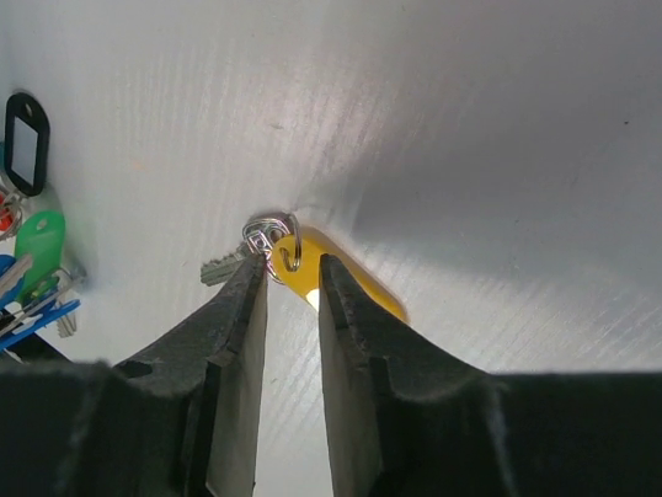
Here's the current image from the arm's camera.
Which is closer to the end-of-arm tool, the yellow-tagged key or the black-framed tag?
(A) the yellow-tagged key
(B) the black-framed tag
-> A
